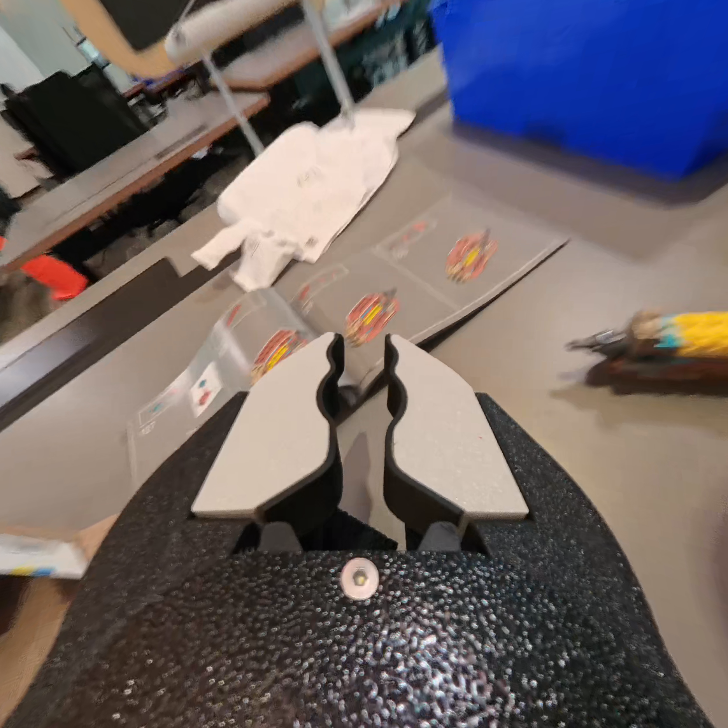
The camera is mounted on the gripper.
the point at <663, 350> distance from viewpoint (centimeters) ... 14
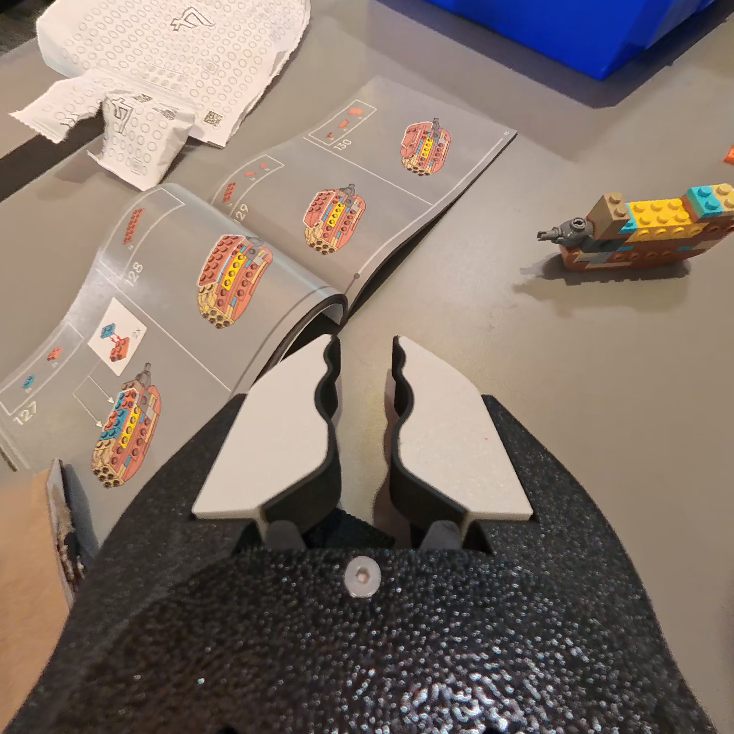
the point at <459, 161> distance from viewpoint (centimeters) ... 21
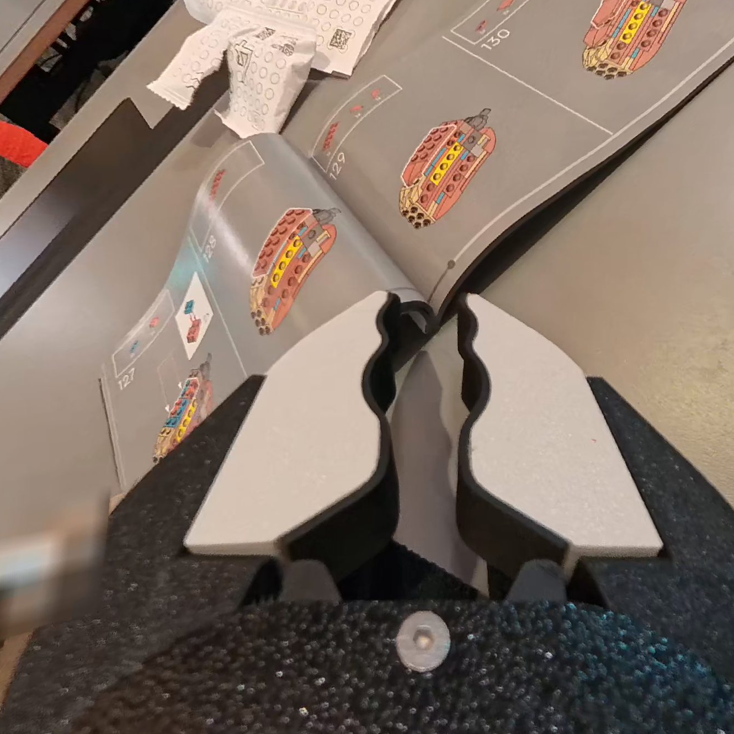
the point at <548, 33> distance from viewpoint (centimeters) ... 18
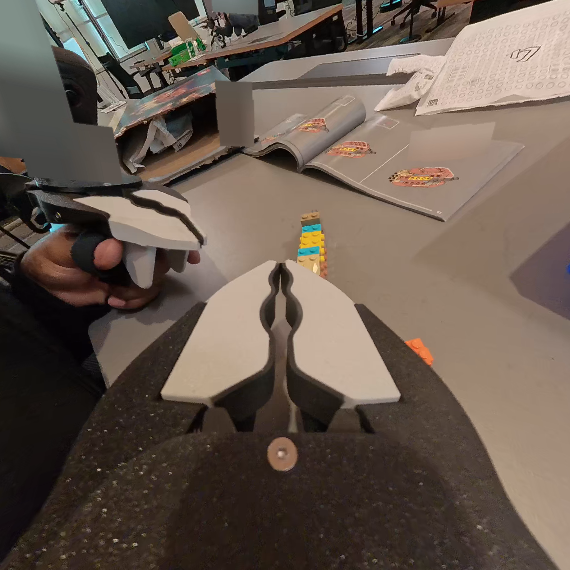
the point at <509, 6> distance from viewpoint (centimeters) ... 112
